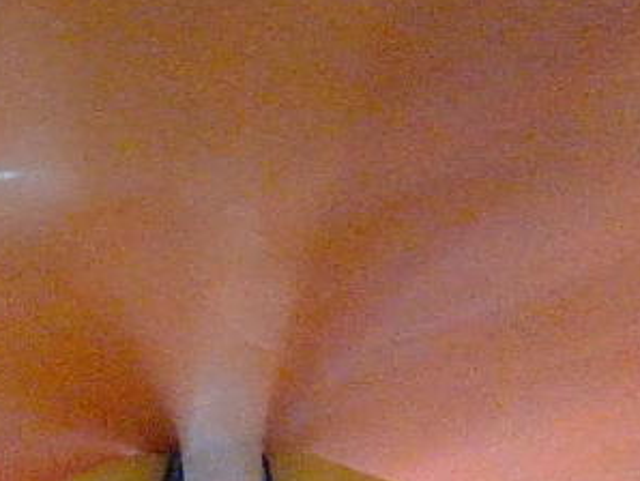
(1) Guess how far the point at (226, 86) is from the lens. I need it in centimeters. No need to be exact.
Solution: 6 cm
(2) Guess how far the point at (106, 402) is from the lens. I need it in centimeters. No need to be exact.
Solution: 9 cm
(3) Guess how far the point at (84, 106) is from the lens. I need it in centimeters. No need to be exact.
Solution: 6 cm
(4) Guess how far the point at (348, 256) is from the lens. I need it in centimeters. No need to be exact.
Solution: 8 cm
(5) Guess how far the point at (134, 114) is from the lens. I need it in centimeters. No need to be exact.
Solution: 6 cm
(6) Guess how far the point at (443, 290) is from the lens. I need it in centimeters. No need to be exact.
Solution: 9 cm
